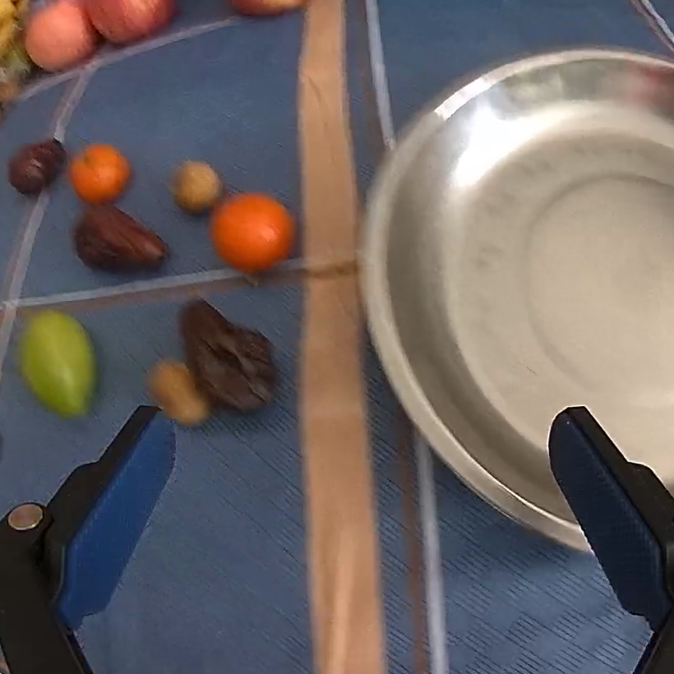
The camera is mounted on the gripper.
To find the steel plate at (600, 230) in a copy of this photo rotated 180 degrees, should you look on the right or left?
Answer:
left
Would the wrinkled dark brown fruit at (230, 360) appear on the left or right if this photo were shown unmirrored?
Answer:
left
